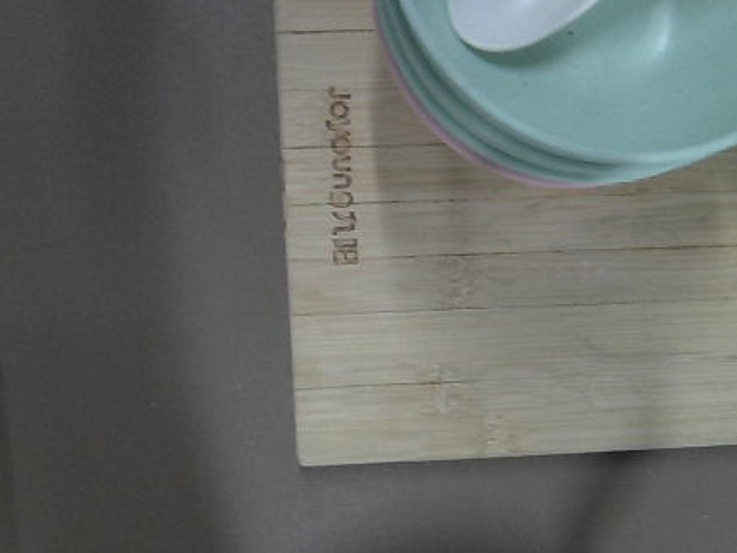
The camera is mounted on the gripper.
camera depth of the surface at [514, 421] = 33.2 cm.
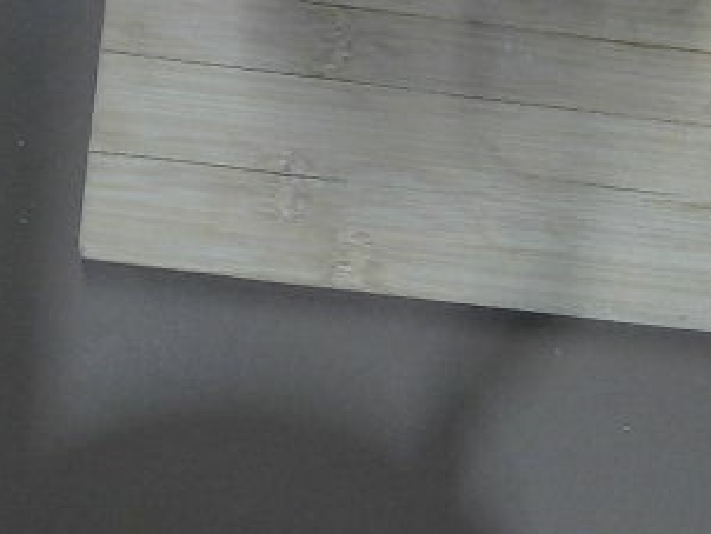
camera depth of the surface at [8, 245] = 34.0 cm.
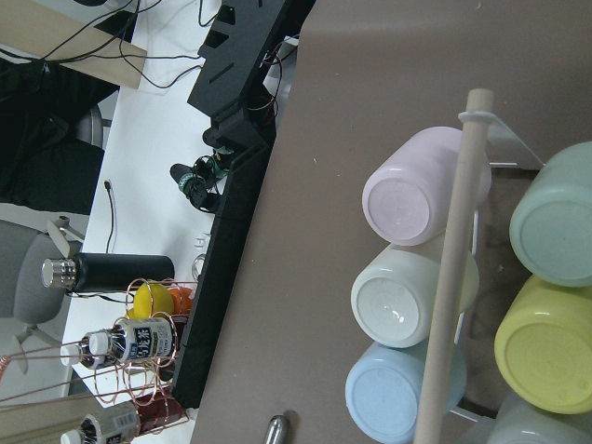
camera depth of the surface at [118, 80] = 98.9 cm.
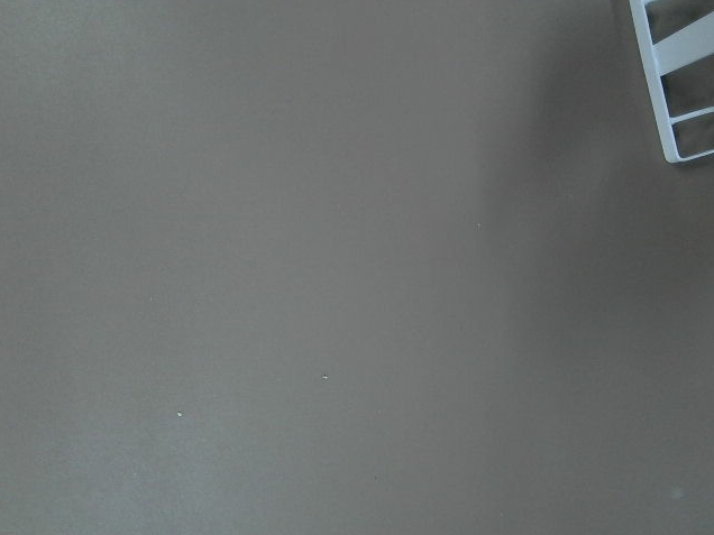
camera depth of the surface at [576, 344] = 35.8 cm.
